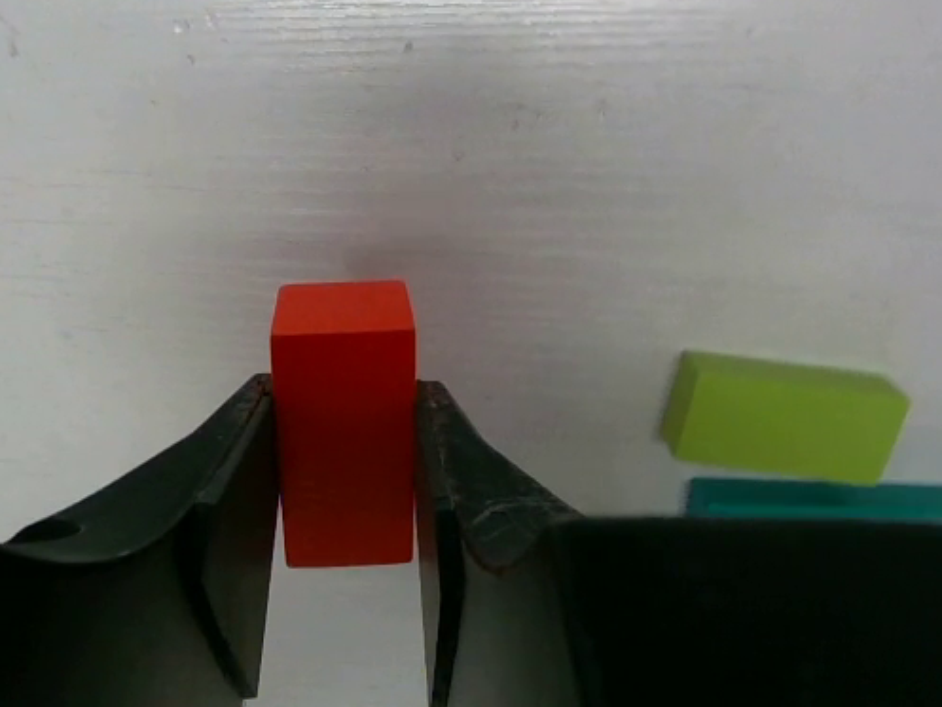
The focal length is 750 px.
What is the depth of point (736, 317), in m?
0.181
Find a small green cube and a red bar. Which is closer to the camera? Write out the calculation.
Small green cube: pixel (742, 414), depth ≈ 17.6 cm
Red bar: pixel (342, 334), depth ≈ 12.2 cm
Depths: 12.2 < 17.6
Closer to the camera: red bar
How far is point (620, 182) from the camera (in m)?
0.173
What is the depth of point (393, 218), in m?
0.181
